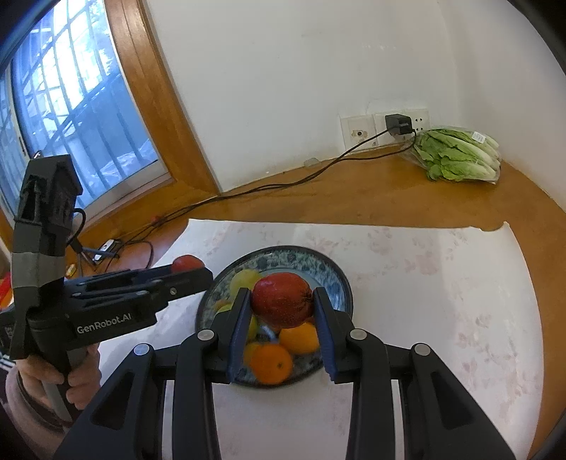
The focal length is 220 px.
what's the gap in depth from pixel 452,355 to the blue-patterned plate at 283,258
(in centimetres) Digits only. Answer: 14.5
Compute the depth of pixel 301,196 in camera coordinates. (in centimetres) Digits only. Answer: 41.5
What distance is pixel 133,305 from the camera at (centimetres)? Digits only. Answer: 9.0
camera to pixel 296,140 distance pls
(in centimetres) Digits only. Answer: 47.5
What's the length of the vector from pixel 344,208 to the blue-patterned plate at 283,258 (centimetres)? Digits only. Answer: 14.6
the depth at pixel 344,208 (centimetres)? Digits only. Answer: 35.0
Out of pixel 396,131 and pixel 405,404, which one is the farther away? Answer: pixel 396,131
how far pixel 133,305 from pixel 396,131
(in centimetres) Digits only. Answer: 53.9
